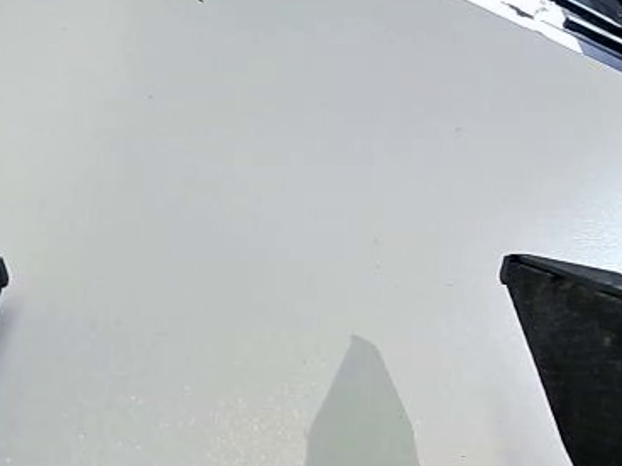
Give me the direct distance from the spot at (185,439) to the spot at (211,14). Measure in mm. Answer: Approximately 155 millimeters
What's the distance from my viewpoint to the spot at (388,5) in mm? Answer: Approximately 258 millimeters
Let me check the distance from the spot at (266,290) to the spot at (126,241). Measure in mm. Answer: Approximately 35 millimeters
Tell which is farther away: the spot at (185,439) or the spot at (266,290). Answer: The spot at (266,290)
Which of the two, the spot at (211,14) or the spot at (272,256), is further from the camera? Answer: The spot at (211,14)
